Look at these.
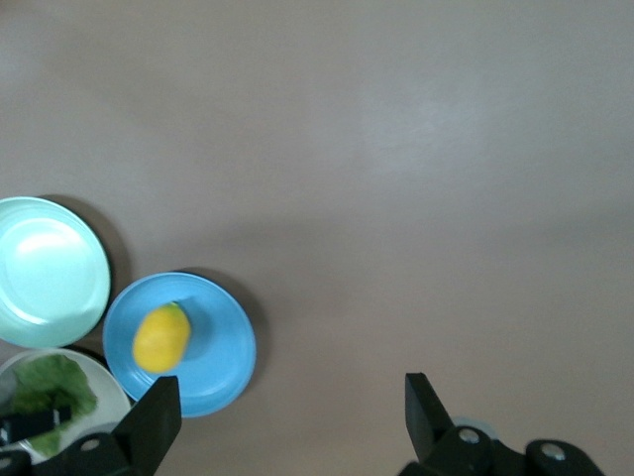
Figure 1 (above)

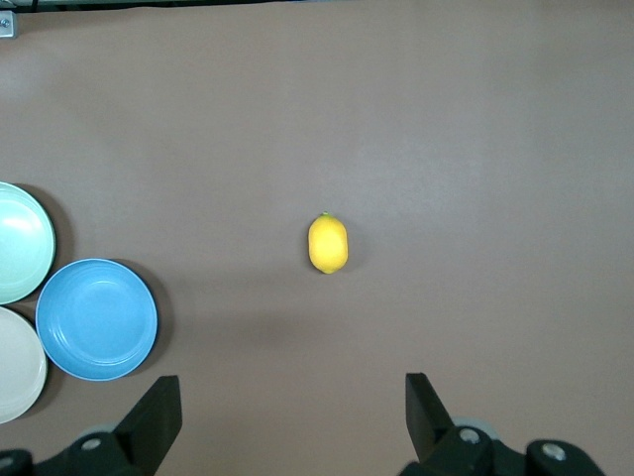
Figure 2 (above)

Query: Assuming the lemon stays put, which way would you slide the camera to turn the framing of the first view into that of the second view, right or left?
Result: left
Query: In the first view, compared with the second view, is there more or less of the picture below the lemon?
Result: less
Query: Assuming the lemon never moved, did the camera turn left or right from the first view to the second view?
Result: left
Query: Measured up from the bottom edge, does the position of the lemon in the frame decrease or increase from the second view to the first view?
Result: decrease
